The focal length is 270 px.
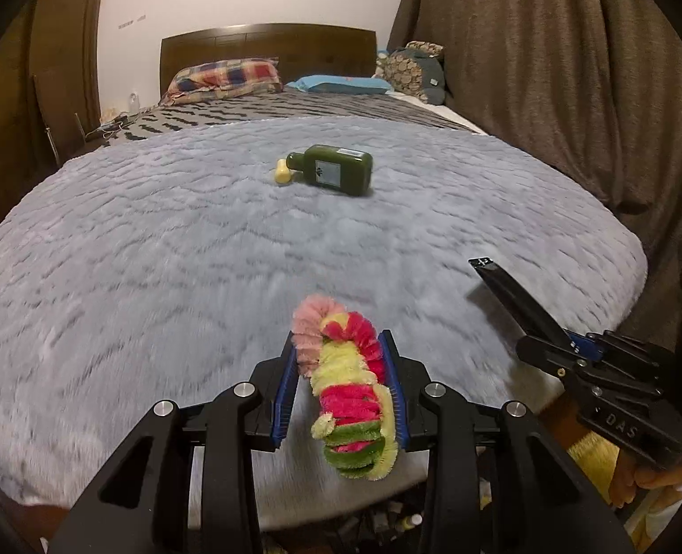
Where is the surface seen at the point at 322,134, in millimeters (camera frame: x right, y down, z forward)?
(-36, -286, 498)

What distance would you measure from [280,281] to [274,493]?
14.0 cm

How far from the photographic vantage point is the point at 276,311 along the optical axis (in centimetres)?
17.5

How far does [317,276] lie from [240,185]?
0.190 m

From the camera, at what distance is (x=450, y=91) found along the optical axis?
1220 millimetres

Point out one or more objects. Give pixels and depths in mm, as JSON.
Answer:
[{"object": "grey fleece blanket", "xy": [163, 250], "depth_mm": 206}, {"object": "wooden headboard", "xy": [269, 50], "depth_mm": 1250}, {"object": "plaid pillow", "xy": [227, 77], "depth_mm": 1049}, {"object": "dark green bottle", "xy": [336, 173], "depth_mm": 292}, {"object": "blue pillow", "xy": [341, 83], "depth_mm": 1219}, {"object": "tube", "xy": [509, 295], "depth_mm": 153}]

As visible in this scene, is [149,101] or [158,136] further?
[149,101]

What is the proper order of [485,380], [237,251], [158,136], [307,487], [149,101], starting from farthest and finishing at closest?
[149,101] > [158,136] > [237,251] > [485,380] > [307,487]

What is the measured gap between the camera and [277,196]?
292mm

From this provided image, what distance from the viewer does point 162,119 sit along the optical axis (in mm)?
803

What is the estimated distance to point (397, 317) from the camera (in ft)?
0.583

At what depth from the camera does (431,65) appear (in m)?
1.215

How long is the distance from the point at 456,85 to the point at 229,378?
1.602 m

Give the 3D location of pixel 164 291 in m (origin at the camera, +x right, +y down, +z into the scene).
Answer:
(-0.131, 0.012, 0.173)

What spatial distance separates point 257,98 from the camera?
104.2cm

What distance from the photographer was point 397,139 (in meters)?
0.517

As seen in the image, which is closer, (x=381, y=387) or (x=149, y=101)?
(x=381, y=387)

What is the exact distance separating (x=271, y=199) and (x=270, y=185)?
0.040m
